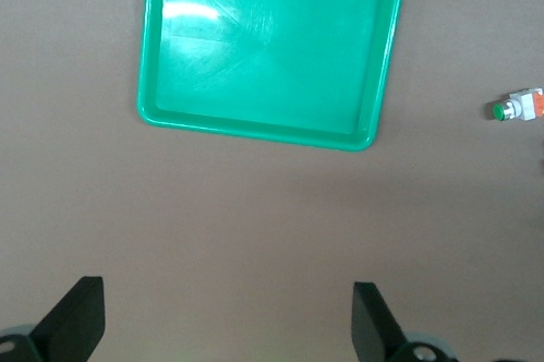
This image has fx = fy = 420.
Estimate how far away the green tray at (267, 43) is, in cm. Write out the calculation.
Real size: about 33.5 cm
Opposite edges: (142, 27), (388, 59)
Size in pixels = sqrt((388 - 142)^2 + (59 - 27)^2) = 248 px
Depth = focal length * real size / size in pixels = 420 * 33.5 / 248 = 56.7 cm
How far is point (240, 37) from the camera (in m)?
0.591
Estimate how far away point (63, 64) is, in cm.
59.9
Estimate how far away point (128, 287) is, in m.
0.673
